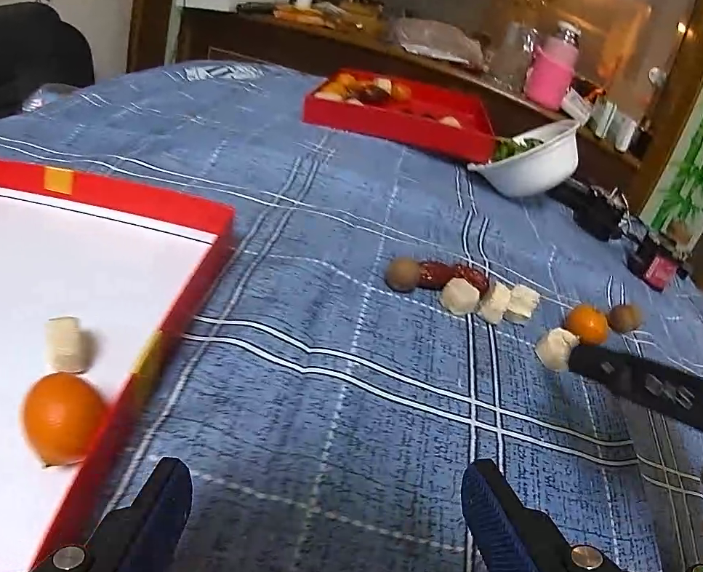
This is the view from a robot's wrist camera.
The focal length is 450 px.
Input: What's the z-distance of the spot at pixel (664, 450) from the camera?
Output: 238 mm
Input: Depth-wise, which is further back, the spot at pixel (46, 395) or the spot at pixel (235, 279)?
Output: the spot at pixel (235, 279)
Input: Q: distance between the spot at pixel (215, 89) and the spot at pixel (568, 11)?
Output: 797 mm
